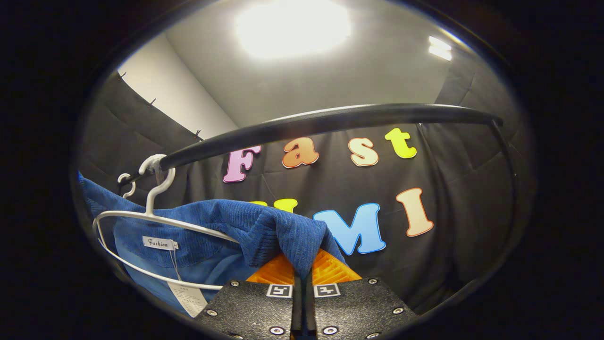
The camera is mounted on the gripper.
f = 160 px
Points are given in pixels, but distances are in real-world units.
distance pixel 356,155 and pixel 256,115 ~215.0 centimeters.
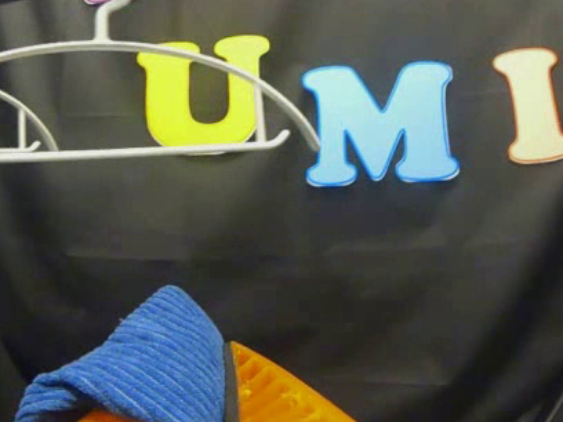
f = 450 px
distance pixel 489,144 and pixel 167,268 ~79.6 centimeters.
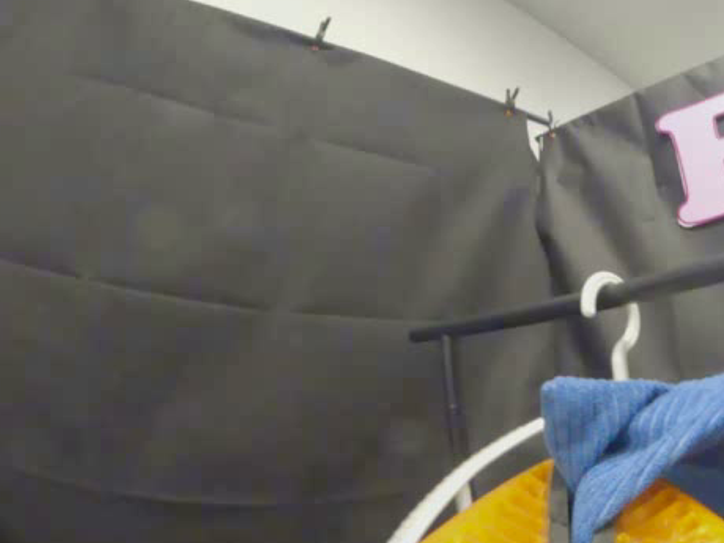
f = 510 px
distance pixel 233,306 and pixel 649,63 ~274.4 centimeters.
